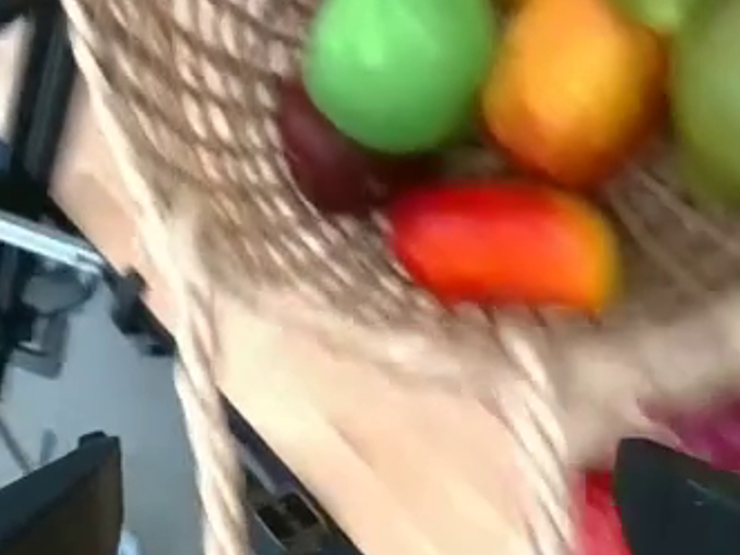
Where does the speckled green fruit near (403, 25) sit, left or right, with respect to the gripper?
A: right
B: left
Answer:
A
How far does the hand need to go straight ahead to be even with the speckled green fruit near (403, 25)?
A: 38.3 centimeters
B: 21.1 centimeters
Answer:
B
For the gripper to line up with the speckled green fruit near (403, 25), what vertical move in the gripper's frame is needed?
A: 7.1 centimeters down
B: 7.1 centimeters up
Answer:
B
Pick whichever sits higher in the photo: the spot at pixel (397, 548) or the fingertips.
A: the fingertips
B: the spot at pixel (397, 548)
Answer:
A
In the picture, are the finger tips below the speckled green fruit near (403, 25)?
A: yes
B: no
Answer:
A
